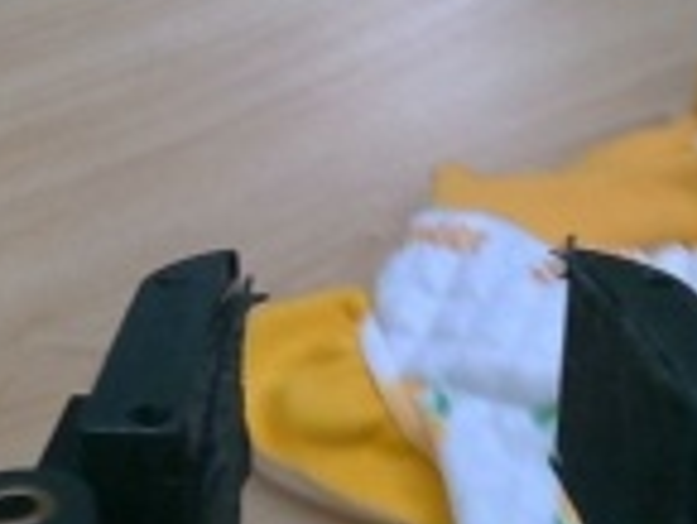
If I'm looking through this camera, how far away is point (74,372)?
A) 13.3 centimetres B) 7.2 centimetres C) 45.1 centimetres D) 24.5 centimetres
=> D
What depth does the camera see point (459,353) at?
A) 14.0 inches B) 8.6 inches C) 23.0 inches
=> B
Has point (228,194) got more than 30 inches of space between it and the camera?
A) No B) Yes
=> A
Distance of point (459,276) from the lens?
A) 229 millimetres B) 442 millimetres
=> A
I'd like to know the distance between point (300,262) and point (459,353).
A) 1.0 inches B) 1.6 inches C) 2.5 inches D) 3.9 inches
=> C
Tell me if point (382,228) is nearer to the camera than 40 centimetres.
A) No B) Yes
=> B
